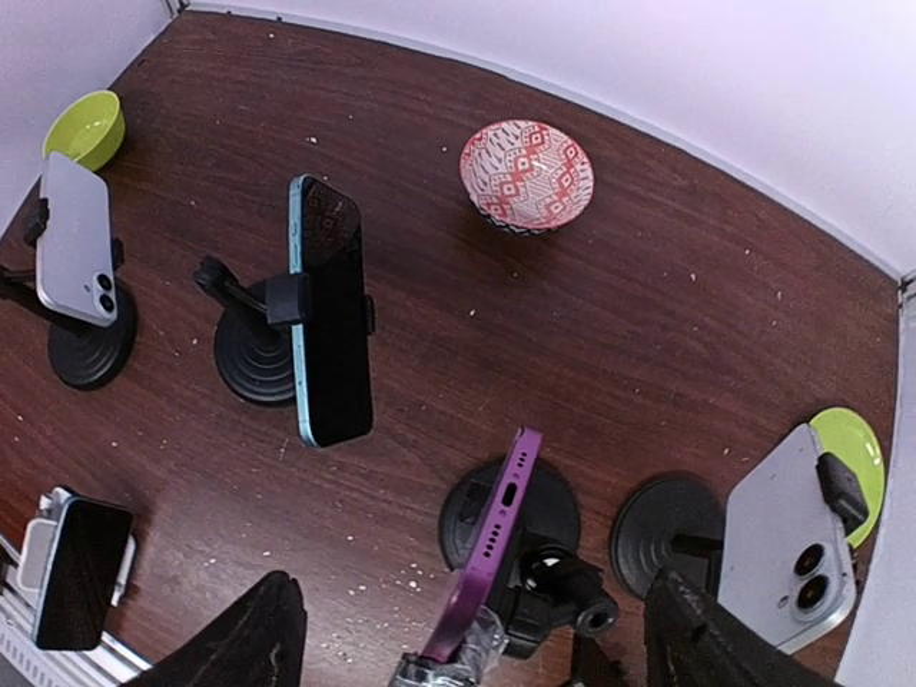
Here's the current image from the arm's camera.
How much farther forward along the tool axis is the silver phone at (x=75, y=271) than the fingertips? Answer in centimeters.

Approximately 19.1 cm.

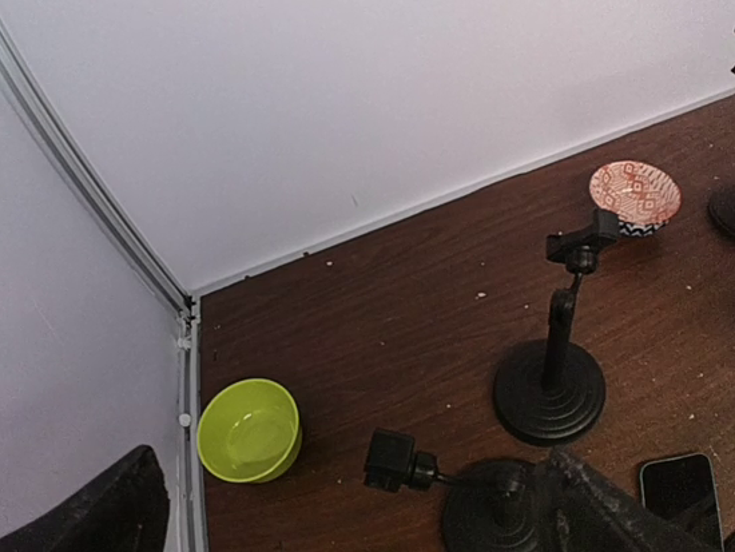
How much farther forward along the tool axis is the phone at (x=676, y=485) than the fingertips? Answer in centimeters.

Approximately 10.7 cm.

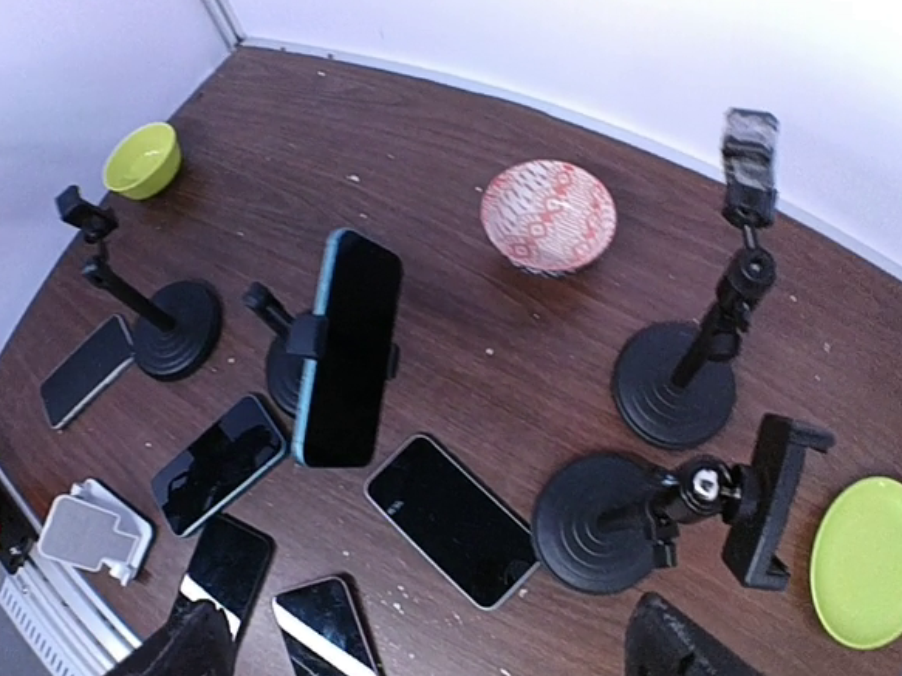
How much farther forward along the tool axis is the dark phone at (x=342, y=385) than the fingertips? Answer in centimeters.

Approximately 22.1 cm.

